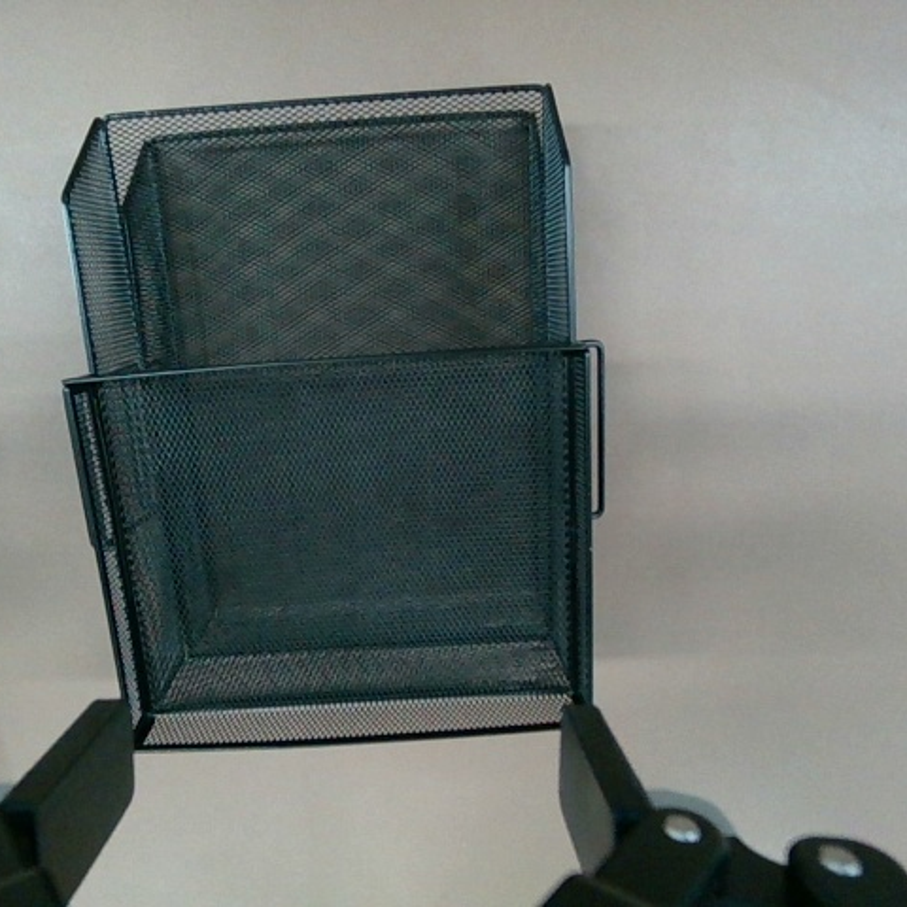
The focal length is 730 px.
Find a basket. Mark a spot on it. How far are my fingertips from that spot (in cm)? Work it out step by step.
Where the fingertips would meet: pixel (353, 722), depth: about 16.4 cm
Basket: pixel (344, 543), depth: about 51.4 cm
Forward = object depth - fingertip depth = 51.4 - 16.4 = 35.0 cm
Right of the fingertips: about -2.9 cm
Down from the fingertips: about 0.1 cm
Distance = sqrt(forward^2 + right^2 + down^2) = sqrt(35.0^2 + (-2.9)^2 + 0.1^2) = 35.1 cm
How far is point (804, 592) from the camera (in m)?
0.522
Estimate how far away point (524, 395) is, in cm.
48.8
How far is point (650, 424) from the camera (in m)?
0.495
